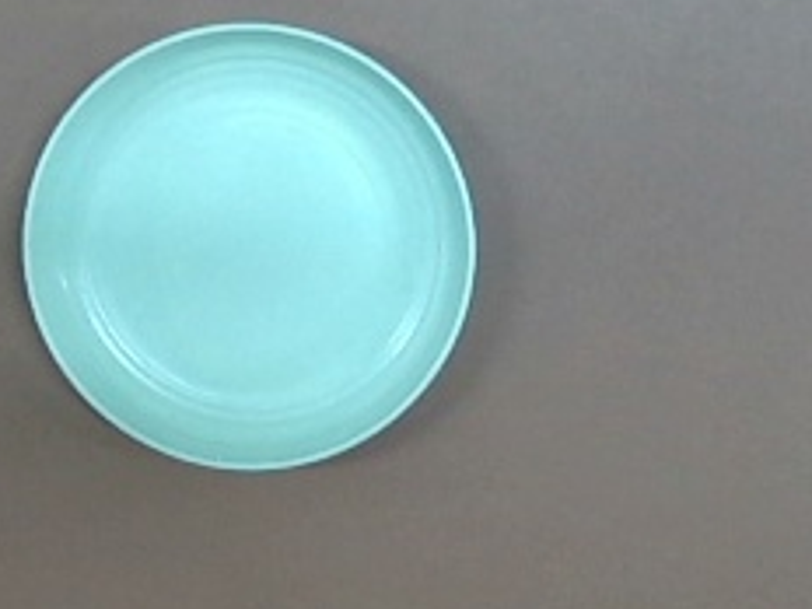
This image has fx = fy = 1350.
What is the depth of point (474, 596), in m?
0.636
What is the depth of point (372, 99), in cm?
59.4
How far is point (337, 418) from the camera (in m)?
0.610
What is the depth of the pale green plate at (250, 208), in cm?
59.4
